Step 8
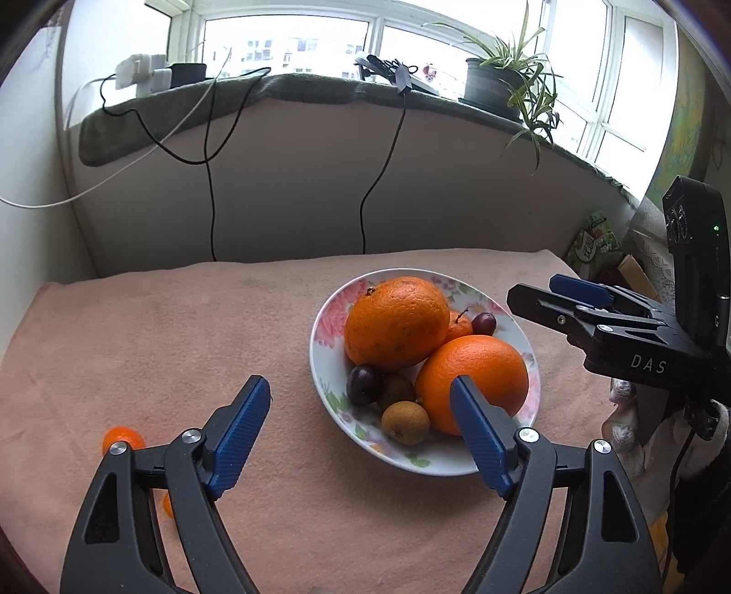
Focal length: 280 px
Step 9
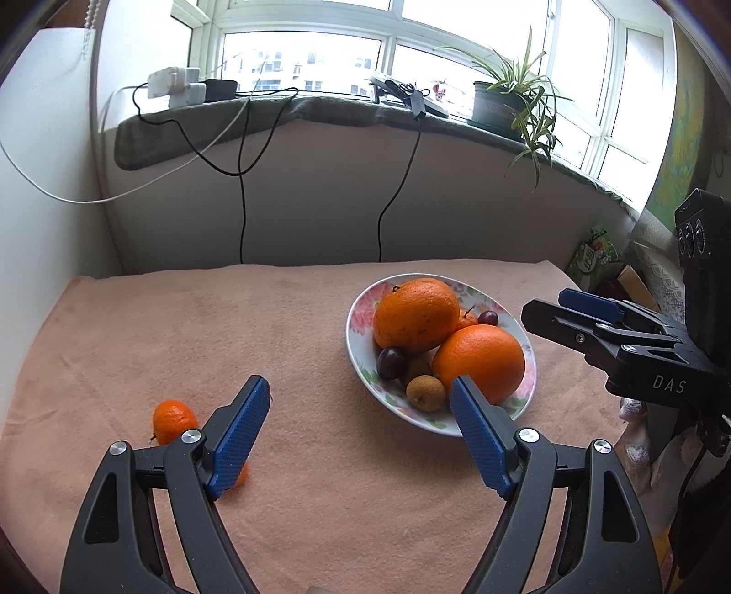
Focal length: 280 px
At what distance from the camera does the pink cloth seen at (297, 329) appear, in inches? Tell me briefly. Close to 10.0 inches.
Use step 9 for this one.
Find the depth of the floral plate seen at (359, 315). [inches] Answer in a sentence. It's roughly 9.5 inches from the lens.
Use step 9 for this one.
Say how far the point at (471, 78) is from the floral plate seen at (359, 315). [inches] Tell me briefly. roughly 53.7 inches
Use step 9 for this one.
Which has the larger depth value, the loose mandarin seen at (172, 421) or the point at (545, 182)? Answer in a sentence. It would be the point at (545, 182).
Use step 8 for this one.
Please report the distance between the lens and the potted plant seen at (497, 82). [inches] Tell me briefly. About 14.0 inches.
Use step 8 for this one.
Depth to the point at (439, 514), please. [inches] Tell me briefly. Roughly 5.2 inches from the viewpoint.
